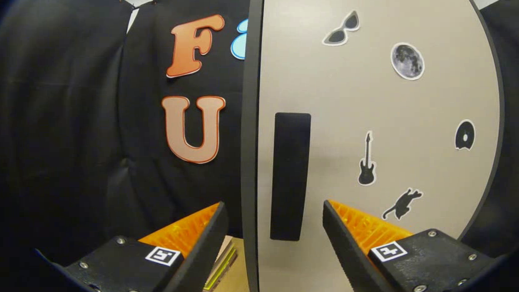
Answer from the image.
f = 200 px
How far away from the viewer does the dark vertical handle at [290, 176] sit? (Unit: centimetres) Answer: 17.0 centimetres
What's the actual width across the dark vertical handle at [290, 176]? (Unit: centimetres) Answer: 2.9 centimetres
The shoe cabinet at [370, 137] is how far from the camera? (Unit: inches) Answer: 7.4 inches
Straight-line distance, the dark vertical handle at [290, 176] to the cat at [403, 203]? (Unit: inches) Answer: 5.8 inches
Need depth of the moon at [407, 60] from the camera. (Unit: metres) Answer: 0.182 metres
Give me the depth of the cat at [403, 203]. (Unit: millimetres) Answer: 186 millimetres
